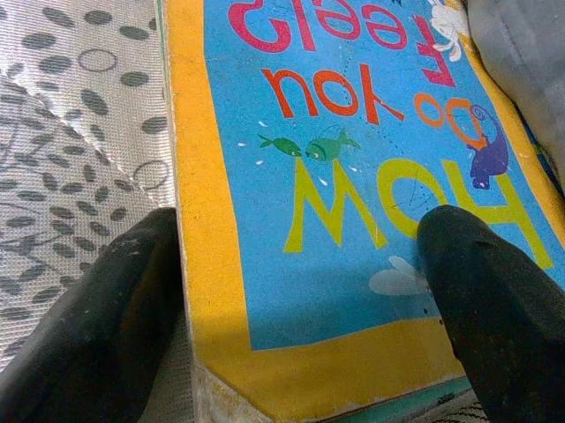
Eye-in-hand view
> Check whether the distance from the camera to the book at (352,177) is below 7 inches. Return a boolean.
True
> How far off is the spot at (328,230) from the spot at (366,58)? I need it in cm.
7.7 centimetres
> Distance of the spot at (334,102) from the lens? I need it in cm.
11.9 centimetres
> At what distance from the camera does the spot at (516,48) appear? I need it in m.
0.149 metres
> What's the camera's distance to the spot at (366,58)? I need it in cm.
13.6 centimetres
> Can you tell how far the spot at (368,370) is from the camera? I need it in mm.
84 millimetres
